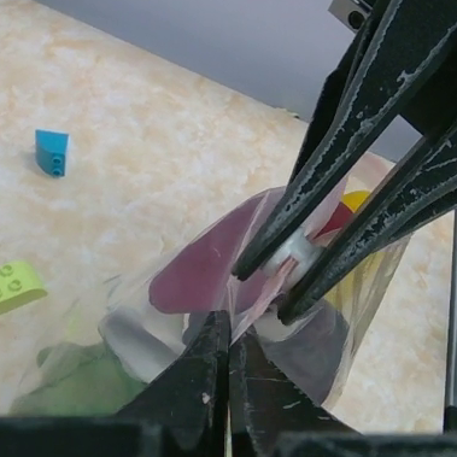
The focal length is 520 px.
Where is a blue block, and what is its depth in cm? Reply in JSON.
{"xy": [53, 141], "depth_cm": 50.8}
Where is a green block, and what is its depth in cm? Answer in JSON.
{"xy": [10, 285], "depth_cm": 41.7}
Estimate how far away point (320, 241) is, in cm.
12.8
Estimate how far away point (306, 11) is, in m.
0.662
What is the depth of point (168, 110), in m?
0.634
